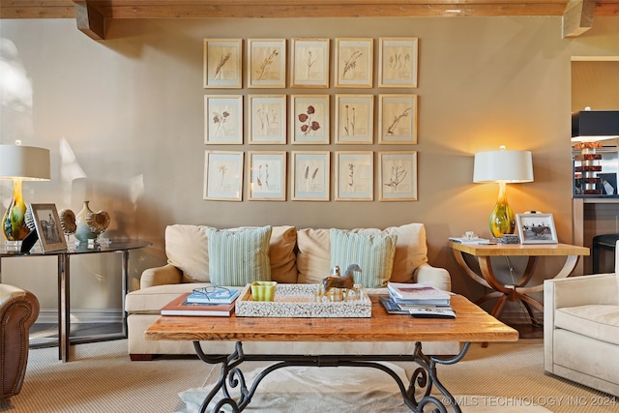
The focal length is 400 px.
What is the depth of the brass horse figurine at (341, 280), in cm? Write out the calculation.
Opposite edges: (321, 292), (361, 271)
Physical size: about 19.6 cm
Size in the image = sqrt((361 - 321)^2 + (292 - 271)^2) = 45 px
Distance from the camera = focal length * physical size / size in the image = 400 * 19.6 / 45 = 174.2 cm
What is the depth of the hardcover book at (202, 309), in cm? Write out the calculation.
Opposite edges: (162, 307), (234, 309)
Physical size: about 30.5 cm
Size in the image = sqrt((234 - 162)^2 + (309 - 307)^2) = 72 px
Distance from the camera = focal length * physical size / size in the image = 400 * 30.5 / 72 = 169.4 cm
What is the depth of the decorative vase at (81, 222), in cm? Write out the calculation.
Opposite edges: (84, 201), (94, 239)
Physical size: about 29.8 cm
Size in the image = sqrt((94 - 84)^2 + (239 - 201)^2) = 39 px
Distance from the camera = focal length * physical size / size in the image = 400 * 29.8 / 39 = 305.6 cm
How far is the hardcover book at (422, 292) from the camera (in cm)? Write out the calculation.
Opposite edges: (388, 292), (450, 295)
Physical size: about 27.6 cm
Size in the image = sqrt((450 - 388)^2 + (295 - 292)^2) = 62 px
Distance from the camera = focal length * physical size / size in the image = 400 * 27.6 / 62 = 178.1 cm
